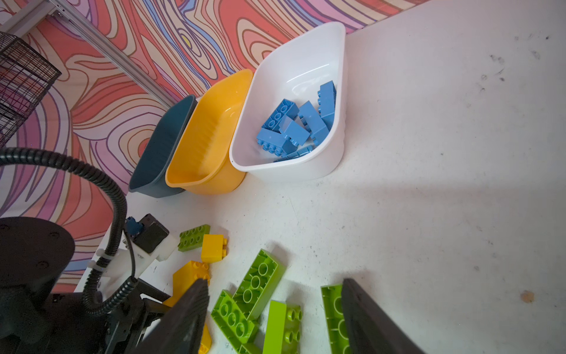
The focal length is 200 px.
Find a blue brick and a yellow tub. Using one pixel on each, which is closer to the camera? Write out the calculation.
Blue brick: pixel (272, 140), depth ≈ 30.4 cm
Yellow tub: pixel (213, 127), depth ≈ 47.6 cm
Compare the depths: 30.4 < 47.6
Closer: blue brick
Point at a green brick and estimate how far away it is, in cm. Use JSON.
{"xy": [286, 315], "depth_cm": 18.6}
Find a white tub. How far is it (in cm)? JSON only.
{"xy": [307, 62], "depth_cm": 36.6}
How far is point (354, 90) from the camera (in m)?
0.308
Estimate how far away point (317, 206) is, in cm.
25.3
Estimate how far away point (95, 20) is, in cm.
57.9
